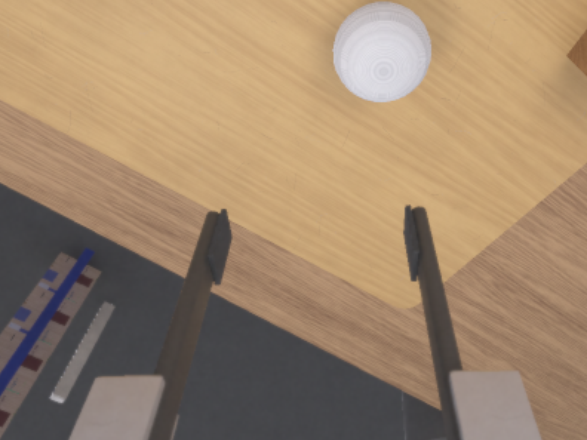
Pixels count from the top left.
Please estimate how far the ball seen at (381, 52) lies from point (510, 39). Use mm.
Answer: 100 mm
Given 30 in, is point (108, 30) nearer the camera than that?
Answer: yes
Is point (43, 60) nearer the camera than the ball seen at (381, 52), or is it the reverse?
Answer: the ball seen at (381, 52)
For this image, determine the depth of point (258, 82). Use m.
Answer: 0.324 m
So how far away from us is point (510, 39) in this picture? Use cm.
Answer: 28.5 cm
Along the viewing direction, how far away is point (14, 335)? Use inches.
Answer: 61.8 in
